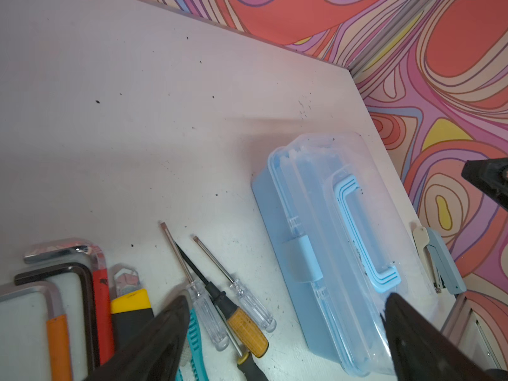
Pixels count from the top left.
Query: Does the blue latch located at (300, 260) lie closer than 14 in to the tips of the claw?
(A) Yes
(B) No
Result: A
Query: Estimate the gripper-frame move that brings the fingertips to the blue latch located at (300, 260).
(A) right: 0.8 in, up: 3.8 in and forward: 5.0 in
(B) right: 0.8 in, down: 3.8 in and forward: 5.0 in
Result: B
